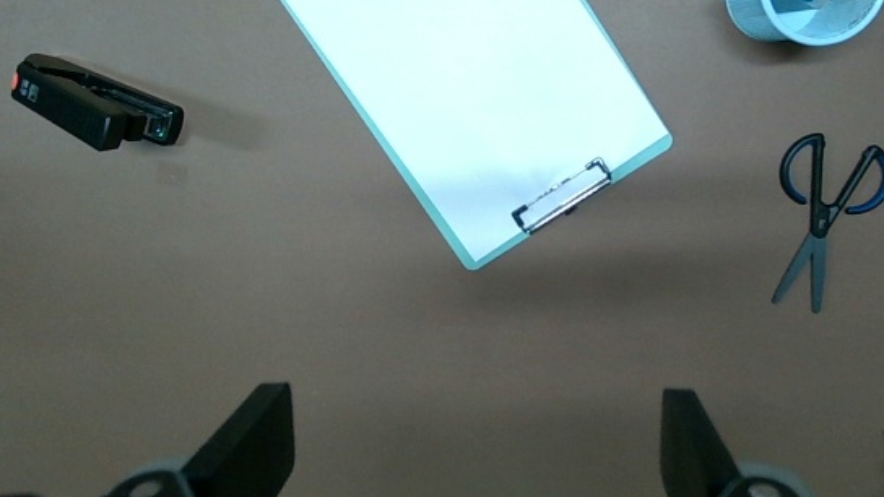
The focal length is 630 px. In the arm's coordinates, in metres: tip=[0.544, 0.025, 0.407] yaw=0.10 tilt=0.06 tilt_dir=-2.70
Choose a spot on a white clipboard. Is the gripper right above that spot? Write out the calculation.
White clipboard: at (446, 17)
Going straight down, the gripper lands at: (531, 180)
Error right in the image ≈ -0.074 m
Error up in the image ≈ 0.144 m
Image right, in the arm's axes = (cos(yaw), sin(yaw)) = (cos(0.10), sin(0.10)) = (0.995, 0.100)
Image up, in the arm's axes = (-sin(yaw), cos(yaw)) = (-0.100, 0.995)
Move = error right × image right + error up × image up = -0.074 × (0.995, 0.100) + 0.144 × (-0.100, 0.995) = (-0.088, 0.136) m
Goal = tip + move = (0.544, 0.025) + (-0.088, 0.136) = (0.456, 0.161) m
Length of the move = √((-0.088)² + 0.136²) = 0.162 m
Lined up (within 0.02 m)? 0.162 ≥ 0.02, so no
